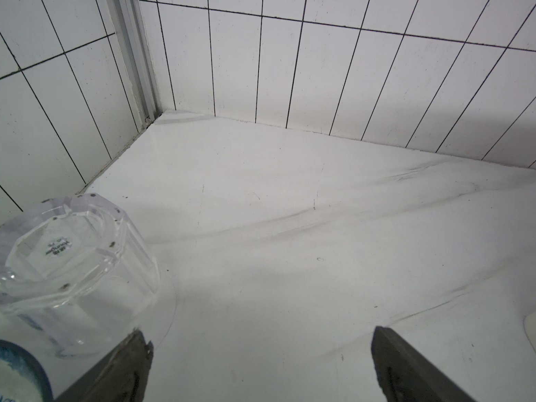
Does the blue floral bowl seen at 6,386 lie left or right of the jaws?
Left, as far as I can tell.
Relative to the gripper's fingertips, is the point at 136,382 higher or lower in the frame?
The point at 136,382 is lower in the frame.
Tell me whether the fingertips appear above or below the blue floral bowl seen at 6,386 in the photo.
In the photo, the fingertips are above the blue floral bowl seen at 6,386.
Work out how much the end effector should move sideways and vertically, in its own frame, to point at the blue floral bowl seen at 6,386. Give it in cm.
You'd move 13.4 cm to the left and 4.8 cm down.
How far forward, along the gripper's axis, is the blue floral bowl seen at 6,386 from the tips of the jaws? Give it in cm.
Close to 0.8 cm.
